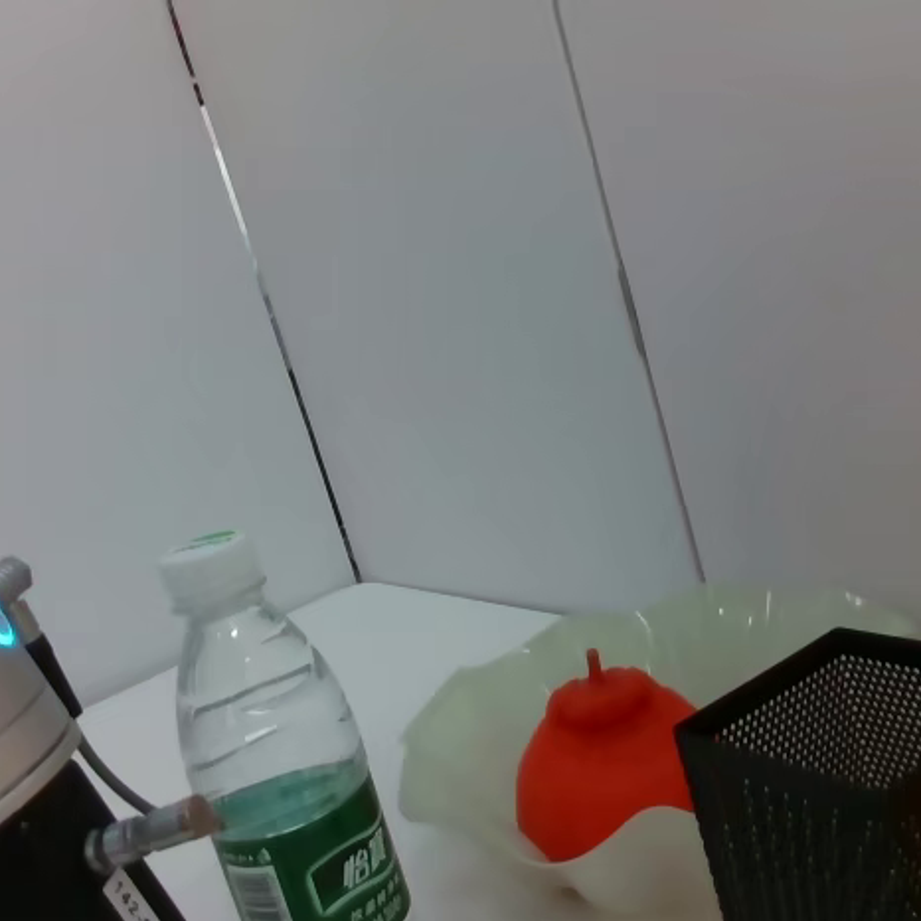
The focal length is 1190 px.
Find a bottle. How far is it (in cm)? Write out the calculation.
Position in the image: (279, 791)
Endpoints: (188, 780), (358, 727)
Size in the image = √((358 - 188)² + (780 - 727)²) = 178 px
Actual size ≈ 6.0 cm
Depth = focal length · actual size / size in the image = 1190 · 6.0 / 178 = 40.1 cm
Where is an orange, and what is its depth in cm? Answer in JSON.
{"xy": [595, 763], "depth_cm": 45.1}
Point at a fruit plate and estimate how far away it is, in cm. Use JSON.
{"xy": [467, 710], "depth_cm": 54.1}
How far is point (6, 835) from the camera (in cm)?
29.6
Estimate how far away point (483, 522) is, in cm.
81.6
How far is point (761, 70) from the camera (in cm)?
50.5
